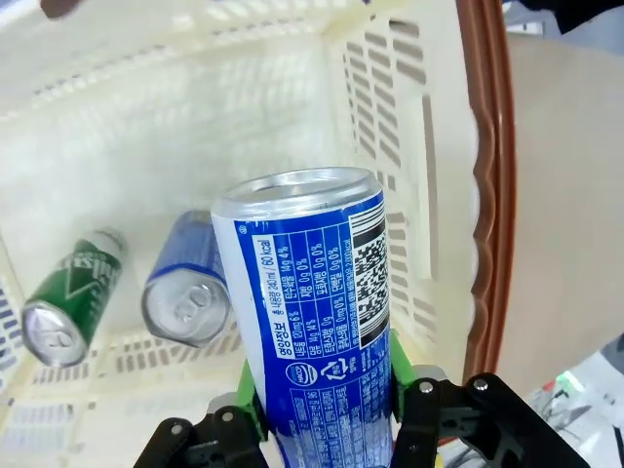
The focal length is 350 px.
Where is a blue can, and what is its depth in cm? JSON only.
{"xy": [316, 336], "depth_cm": 9.2}
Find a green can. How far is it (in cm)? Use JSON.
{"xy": [69, 297], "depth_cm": 17.8}
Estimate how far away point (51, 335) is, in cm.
16.6
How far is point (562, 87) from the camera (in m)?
0.34
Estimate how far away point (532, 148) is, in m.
0.36
